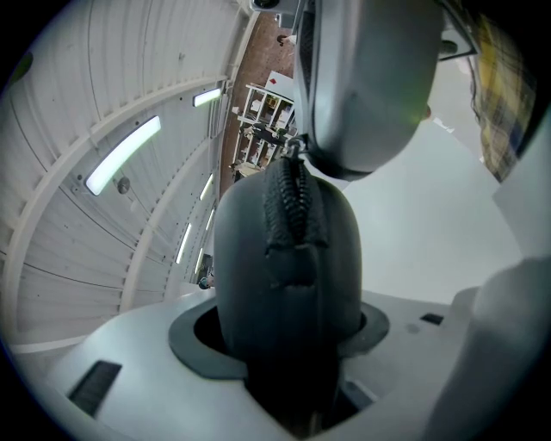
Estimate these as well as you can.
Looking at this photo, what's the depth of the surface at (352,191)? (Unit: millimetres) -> about 465 mm
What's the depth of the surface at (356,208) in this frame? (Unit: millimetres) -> about 422 mm
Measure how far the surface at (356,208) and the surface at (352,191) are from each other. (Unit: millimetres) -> about 85 mm
